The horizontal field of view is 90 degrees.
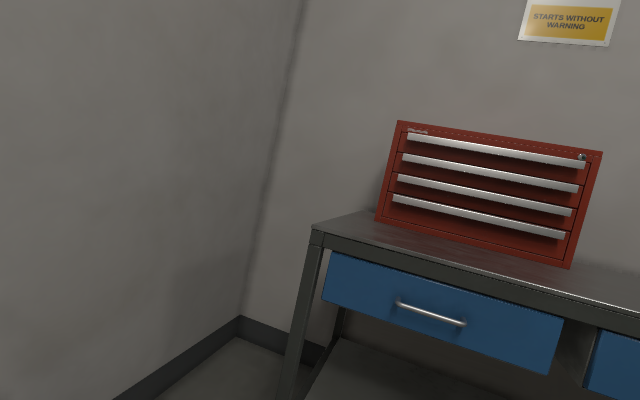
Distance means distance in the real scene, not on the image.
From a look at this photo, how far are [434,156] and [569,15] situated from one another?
80.0 cm

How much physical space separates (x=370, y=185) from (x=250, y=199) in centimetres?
55.8

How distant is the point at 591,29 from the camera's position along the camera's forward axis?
119.6 centimetres

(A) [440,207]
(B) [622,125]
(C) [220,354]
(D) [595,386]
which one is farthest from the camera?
(C) [220,354]

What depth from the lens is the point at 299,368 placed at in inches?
60.10

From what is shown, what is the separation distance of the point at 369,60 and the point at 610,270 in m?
1.260

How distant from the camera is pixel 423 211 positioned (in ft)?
3.560

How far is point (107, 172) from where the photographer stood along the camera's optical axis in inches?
31.37

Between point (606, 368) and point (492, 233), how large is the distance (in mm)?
458

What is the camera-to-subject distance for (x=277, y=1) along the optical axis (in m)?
1.333

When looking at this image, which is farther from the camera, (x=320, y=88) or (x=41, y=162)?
(x=320, y=88)

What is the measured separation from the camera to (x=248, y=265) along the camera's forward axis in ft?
5.369

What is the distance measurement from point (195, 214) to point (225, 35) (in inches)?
24.52

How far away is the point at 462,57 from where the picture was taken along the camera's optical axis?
133.2cm

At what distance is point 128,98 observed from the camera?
0.804 meters

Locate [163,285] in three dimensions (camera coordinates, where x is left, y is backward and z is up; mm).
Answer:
(525, -1080, -287)

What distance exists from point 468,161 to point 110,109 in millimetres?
1021

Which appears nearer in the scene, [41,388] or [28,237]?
[28,237]

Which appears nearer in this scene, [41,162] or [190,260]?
[41,162]

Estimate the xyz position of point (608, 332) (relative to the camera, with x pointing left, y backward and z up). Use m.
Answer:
(-0.557, -0.621, -0.256)

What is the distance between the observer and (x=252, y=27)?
1214 millimetres

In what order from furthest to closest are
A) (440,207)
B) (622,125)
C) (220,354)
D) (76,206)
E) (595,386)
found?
(220,354) > (622,125) > (440,207) > (76,206) > (595,386)

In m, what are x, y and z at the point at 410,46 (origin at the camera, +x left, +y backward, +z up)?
(-0.392, -1.393, 0.664)
